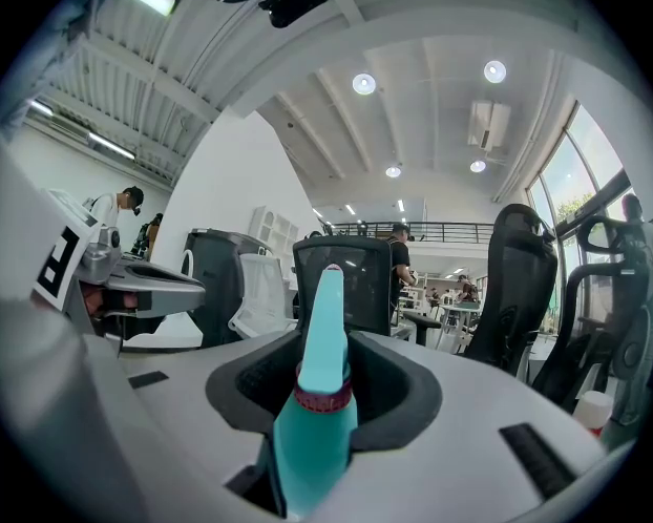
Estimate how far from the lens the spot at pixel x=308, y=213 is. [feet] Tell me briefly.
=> Its depth is about 13.2 ft.
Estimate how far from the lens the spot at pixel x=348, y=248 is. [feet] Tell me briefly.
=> Its depth is about 1.8 ft.
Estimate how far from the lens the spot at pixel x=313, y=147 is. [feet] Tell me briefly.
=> Its depth is about 17.7 ft.
